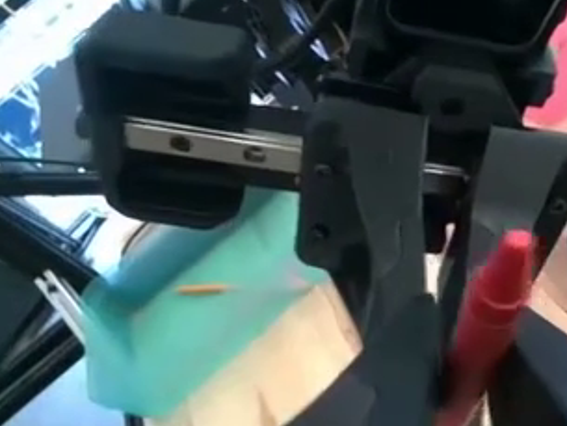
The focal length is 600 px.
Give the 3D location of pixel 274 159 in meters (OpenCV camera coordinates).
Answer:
(-0.002, -0.015, 0.178)

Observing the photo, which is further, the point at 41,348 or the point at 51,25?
the point at 51,25

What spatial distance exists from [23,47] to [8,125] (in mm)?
462

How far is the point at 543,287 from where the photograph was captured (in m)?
0.417

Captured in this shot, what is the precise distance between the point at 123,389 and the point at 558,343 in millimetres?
571

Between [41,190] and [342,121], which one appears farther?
[41,190]

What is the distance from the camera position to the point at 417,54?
166mm

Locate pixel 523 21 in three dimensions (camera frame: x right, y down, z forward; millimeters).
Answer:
(64, -52, 153)

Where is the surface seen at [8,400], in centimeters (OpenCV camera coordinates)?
(-31.3, 22.0, 78.0)

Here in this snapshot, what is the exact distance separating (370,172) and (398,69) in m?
0.038

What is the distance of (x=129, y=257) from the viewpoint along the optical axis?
28.08 inches

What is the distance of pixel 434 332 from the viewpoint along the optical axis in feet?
0.279

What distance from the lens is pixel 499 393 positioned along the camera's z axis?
0.086 metres

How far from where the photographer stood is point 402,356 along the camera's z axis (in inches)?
3.00

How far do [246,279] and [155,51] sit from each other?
1.656 ft

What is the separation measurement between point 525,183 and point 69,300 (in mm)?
622

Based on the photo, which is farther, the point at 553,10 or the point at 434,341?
the point at 553,10

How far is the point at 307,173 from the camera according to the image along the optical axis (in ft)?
0.527

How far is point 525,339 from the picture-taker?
0.080 m

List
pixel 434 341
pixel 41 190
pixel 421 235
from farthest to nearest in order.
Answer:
pixel 41 190, pixel 421 235, pixel 434 341

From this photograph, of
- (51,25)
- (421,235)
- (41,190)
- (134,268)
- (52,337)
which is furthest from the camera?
(51,25)

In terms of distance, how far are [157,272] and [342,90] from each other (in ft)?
1.921

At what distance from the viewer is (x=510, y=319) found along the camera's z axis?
76 millimetres
